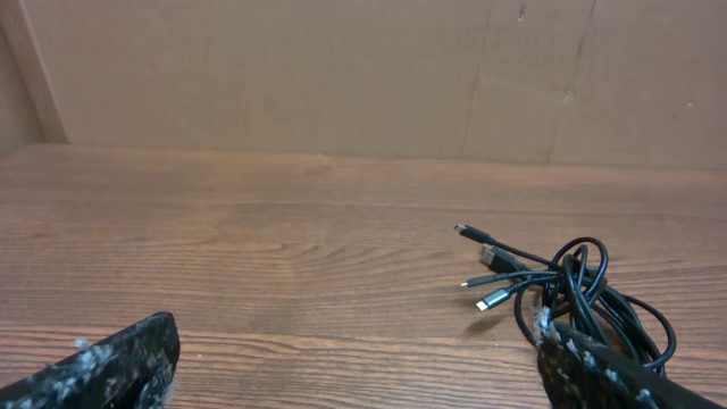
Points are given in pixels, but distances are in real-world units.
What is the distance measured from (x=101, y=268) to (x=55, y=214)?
0.148 metres

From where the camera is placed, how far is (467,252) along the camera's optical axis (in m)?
0.401

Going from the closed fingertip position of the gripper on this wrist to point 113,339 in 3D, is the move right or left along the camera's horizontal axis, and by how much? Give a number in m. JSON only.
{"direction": "left", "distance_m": 0.050}

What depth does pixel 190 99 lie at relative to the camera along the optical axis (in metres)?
0.584

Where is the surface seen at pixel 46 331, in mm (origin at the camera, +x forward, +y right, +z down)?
(295, -257, 102)

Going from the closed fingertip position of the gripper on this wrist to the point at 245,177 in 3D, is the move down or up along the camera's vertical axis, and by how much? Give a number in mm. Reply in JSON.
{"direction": "up", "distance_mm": 73}

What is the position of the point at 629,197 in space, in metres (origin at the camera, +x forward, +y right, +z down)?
(0.524, 0.380, -0.011)

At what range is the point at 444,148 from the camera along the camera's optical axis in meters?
0.618

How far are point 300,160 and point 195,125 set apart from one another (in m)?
0.184

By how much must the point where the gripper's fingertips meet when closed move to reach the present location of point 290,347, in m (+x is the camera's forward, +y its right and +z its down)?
(0.194, -0.058, 0.078)

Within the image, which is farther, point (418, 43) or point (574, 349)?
point (418, 43)

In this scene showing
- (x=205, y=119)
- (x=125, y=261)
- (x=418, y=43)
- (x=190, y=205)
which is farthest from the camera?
(x=205, y=119)

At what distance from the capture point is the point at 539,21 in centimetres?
52.2

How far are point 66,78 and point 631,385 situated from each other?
0.759 metres

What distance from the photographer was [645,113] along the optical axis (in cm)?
58.3

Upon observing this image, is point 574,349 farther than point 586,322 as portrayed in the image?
No

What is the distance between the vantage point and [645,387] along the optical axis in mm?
62

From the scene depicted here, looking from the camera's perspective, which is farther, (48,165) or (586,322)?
(48,165)

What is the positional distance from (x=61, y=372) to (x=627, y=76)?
70.6 cm

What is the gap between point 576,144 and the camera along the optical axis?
0.611 metres

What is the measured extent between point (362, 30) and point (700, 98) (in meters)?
0.535

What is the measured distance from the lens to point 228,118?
1.963 feet

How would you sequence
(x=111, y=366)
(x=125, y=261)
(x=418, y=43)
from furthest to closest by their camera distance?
(x=418, y=43), (x=125, y=261), (x=111, y=366)

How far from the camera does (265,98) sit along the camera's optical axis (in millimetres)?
581

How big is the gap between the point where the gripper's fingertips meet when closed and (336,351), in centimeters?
21.0

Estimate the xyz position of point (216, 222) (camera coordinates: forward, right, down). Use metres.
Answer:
(0.437, -0.176, 0.020)

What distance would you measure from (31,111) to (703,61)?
105.6cm
